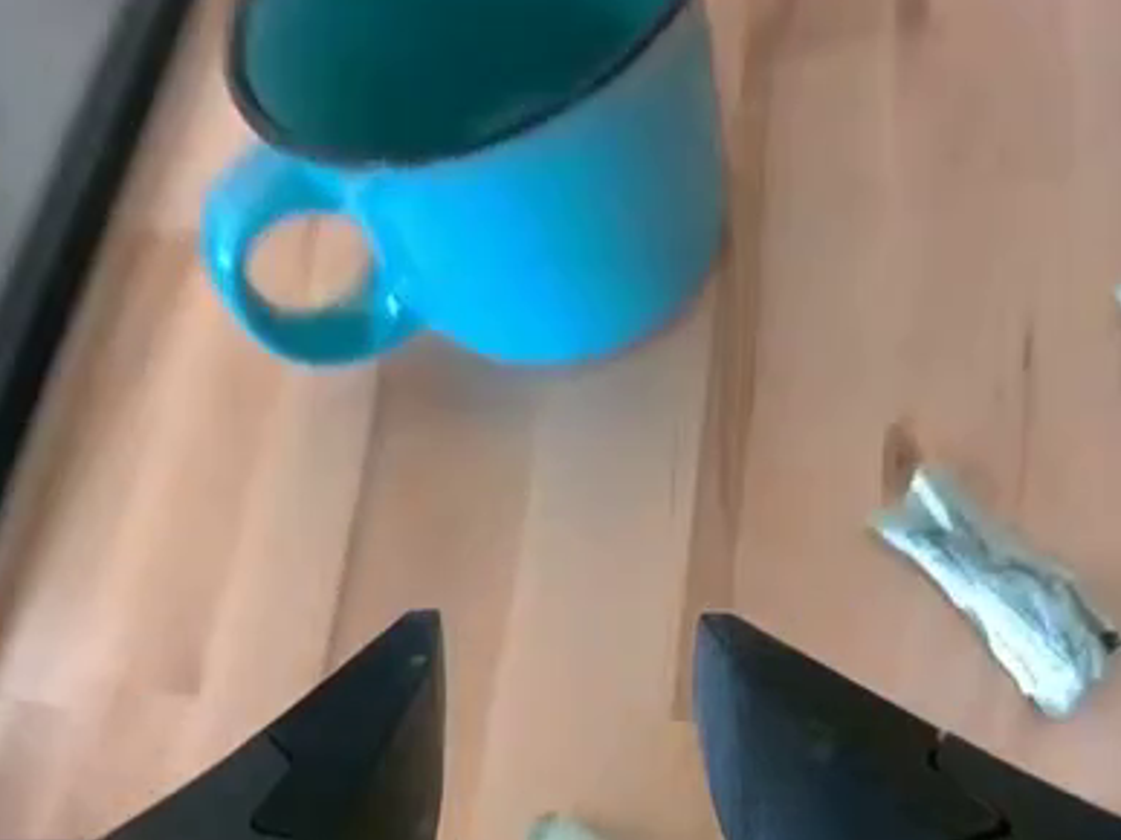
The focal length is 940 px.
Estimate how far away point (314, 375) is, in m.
0.297
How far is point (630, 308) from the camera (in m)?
0.242
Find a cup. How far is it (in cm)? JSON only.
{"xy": [473, 94], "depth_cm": 26.0}
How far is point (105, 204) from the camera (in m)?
0.366
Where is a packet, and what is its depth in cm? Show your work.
Pixel: (1052, 641)
Edges: (910, 484), (1091, 683)
Span in the image = sqrt((1091 - 910)^2 + (683 - 484)^2) = 269 px
Actual span ≈ 5.5 cm
Depth = focal length * actual span / span in the image = 940 * 5.5 / 269 = 19.2 cm
